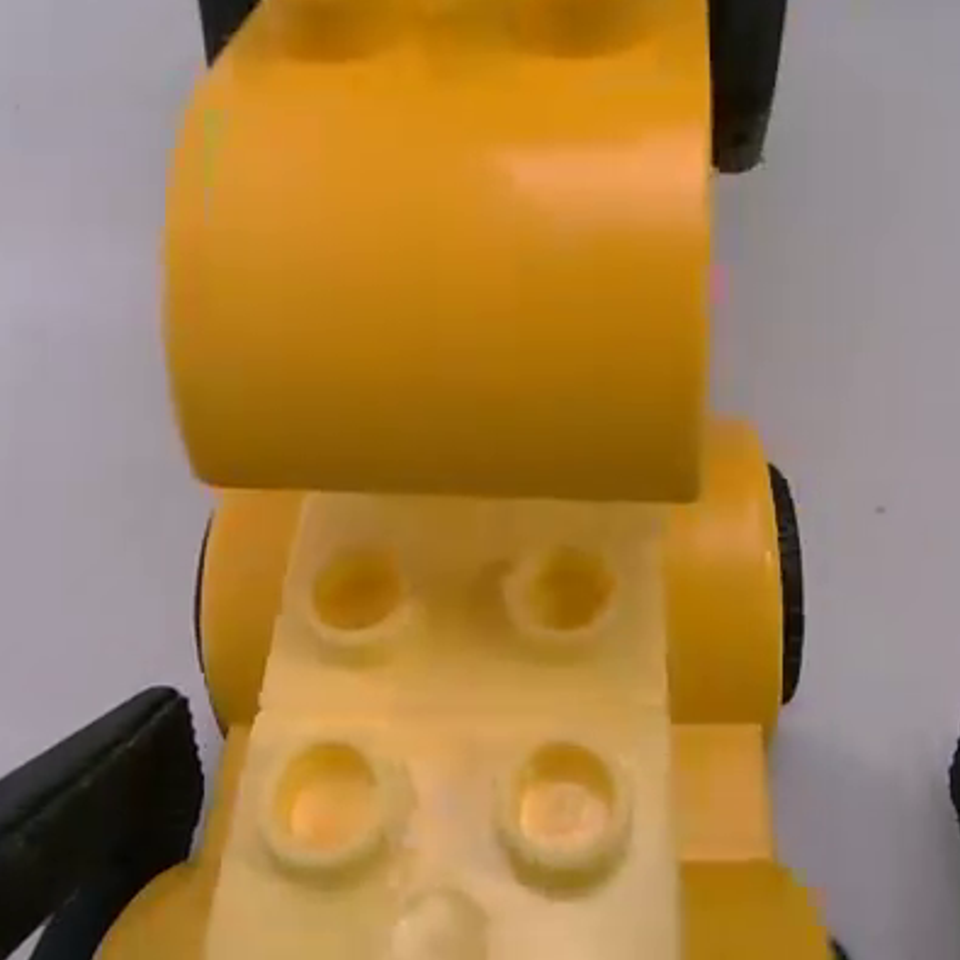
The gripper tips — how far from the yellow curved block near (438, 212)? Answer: 6.1 centimeters from the fingertips.
